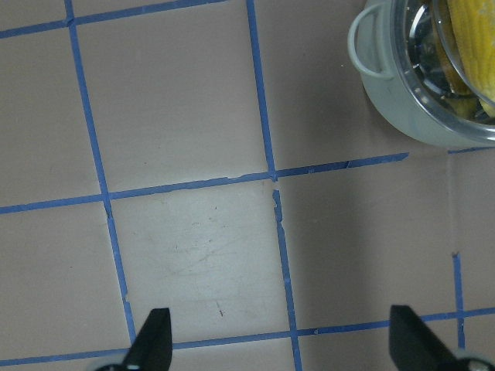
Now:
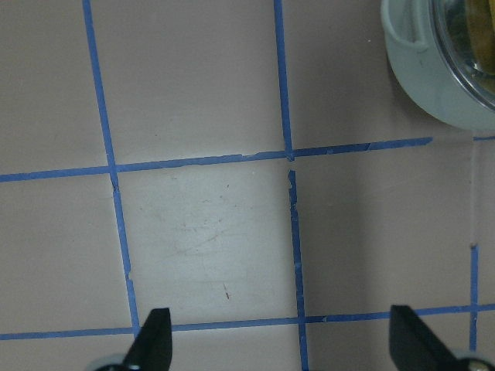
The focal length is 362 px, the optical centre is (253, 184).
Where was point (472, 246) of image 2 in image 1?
[453, 255]
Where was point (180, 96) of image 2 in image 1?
[166, 125]
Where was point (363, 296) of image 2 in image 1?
[351, 307]
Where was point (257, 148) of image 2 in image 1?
[242, 171]
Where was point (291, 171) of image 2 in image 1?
[275, 191]
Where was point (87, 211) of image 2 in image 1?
[83, 238]
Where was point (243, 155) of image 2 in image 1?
[229, 178]
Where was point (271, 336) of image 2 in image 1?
[266, 350]
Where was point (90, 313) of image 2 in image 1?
[90, 335]
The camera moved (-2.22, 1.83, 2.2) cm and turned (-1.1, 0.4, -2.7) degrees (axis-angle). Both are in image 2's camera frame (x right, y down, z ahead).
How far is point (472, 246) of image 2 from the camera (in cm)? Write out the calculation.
In image 1: (453, 255)
Lens distortion: small
Corrected for the turn = (453, 255) rotated by (1.1, -0.4, 2.7) degrees = (446, 257)
Shift in x = 446 - 472 = -26 px
Pixels from centre = 446 - 253 = 193 px
Depth = (focal length * move right - pixels from centre * move ahead) / shift = (362 * (-2.22) - 193 * 2.2) / (-26) = (-803.64 - 424.6) / (-26) = -1228.24 / (-26) = 47.2 cm
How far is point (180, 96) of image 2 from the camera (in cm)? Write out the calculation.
In image 1: (166, 125)
Lens distortion: small
Corrected for the turn = (166, 125) rotated by (1.1, -0.4, 2.7) degrees = (166, 114)
Shift in y = 114 - 96 = 18 px
Pixels from centre = 114 - 184 = -70 px
Depth = (focal length * move down - pixels from centre * move ahead) / shift = (362 * 1.83 - (-70) * 2.2) / 18 = (662.46 - (-154)) / 18 = 816.46 / 18 = 45.4 cm
